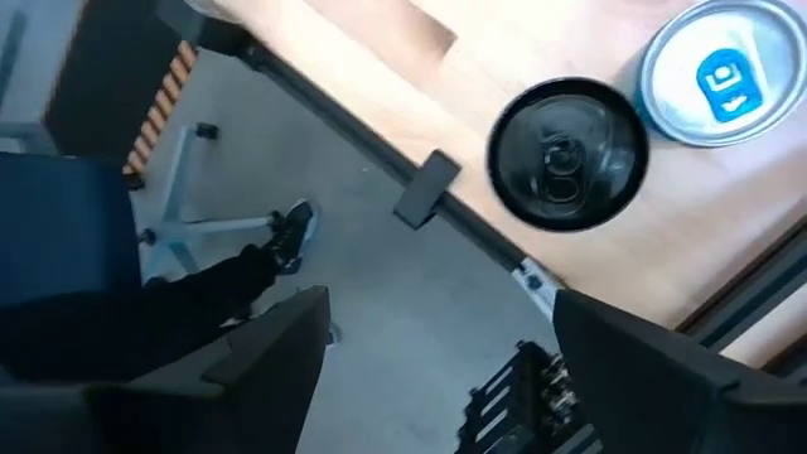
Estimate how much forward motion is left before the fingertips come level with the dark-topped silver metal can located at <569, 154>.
Roughly 50 millimeters.

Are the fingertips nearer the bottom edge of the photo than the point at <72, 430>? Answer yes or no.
No.

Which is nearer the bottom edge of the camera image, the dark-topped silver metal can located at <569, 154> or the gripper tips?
The gripper tips.

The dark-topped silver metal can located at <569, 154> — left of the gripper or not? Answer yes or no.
No.

